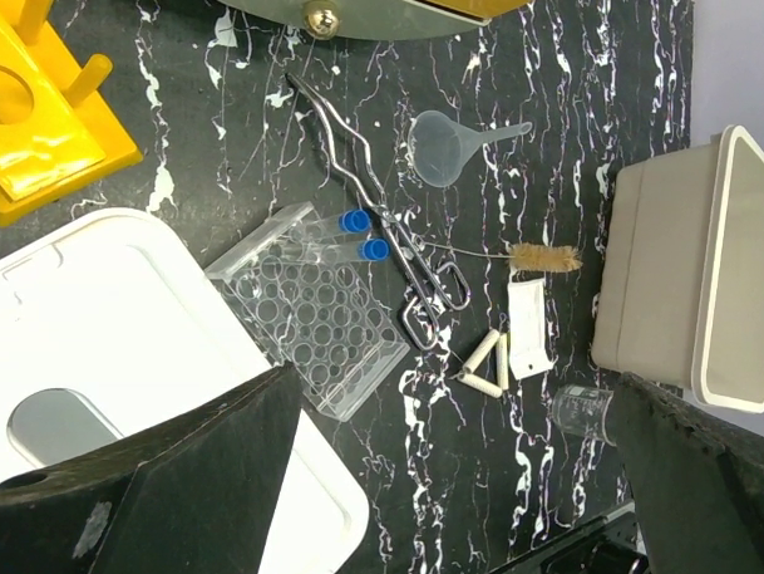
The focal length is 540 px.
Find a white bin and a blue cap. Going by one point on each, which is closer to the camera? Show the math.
White bin: pixel (698, 241), depth ≈ 54.9 cm
Blue cap: pixel (371, 248), depth ≈ 32.0 cm
Comparison: 32.0 < 54.9
Answer: blue cap
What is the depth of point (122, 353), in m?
0.30
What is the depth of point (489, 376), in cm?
52.3
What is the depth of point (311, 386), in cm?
38.5
